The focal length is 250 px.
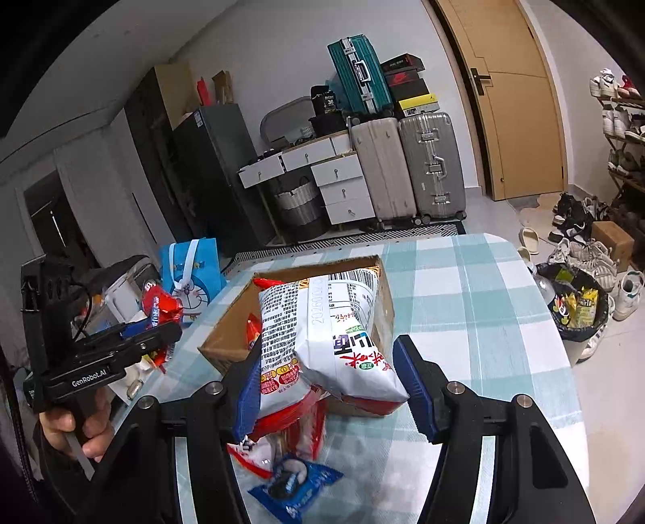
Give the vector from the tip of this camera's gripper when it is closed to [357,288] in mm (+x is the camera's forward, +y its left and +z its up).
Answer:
(2, -11, 32)

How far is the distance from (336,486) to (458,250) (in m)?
0.47

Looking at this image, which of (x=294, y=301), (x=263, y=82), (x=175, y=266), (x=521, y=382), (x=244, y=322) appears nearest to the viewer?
(x=294, y=301)

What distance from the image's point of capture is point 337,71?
1318 millimetres

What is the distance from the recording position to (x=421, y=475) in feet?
0.57

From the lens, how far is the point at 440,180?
154.3 centimetres

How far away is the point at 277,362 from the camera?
102mm

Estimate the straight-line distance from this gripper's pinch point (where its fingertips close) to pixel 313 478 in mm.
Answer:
169

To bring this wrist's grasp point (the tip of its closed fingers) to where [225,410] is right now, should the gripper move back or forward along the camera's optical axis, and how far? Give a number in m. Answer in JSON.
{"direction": "back", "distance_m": 0.063}

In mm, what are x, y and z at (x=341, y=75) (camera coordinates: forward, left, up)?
(1335, -51, 1467)

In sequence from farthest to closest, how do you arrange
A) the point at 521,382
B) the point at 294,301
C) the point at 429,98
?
the point at 429,98 → the point at 521,382 → the point at 294,301

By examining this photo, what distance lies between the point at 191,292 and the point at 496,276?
0.79m

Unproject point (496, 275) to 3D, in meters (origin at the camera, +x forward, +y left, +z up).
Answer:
(0.369, -0.285, 0.008)

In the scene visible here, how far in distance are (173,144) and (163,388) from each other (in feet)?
8.78

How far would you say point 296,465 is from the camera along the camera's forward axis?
0.648 feet

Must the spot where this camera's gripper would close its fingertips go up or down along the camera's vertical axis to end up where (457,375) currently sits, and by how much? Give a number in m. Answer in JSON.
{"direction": "down", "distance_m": 0.078}

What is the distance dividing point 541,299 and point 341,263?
0.32 metres

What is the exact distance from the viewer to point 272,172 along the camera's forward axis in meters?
1.86

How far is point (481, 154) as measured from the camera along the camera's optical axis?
5.658 ft

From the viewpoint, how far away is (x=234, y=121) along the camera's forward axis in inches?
77.28

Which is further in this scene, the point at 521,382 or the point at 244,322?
the point at 244,322

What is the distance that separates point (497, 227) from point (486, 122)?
90.9cm

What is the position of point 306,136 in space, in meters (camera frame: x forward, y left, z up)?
(1.843, 0.232, 1.213)

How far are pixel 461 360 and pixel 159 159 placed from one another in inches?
126.55

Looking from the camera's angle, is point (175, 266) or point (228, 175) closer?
point (175, 266)

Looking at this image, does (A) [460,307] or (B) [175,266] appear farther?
(B) [175,266]

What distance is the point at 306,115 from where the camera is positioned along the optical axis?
75.31 inches
